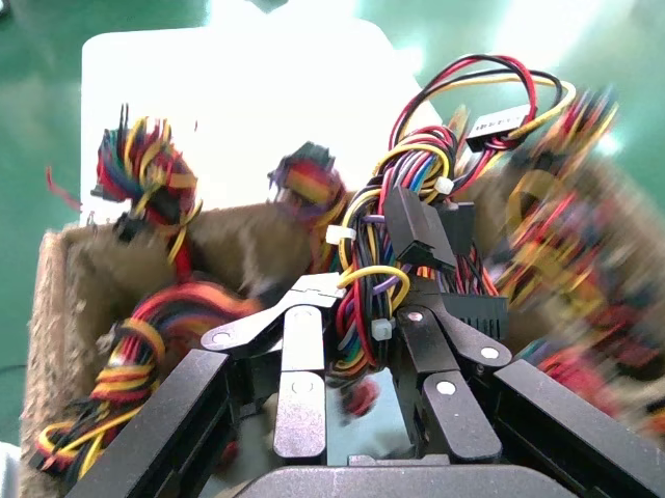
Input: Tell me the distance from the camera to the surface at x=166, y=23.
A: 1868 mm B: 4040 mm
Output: A
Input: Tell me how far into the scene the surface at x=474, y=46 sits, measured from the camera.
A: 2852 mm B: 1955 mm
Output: B
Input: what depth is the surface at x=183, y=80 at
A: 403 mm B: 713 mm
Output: B
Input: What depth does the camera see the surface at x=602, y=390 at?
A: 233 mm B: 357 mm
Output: A
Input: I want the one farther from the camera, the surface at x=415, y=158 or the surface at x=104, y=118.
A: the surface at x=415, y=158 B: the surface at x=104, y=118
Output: B
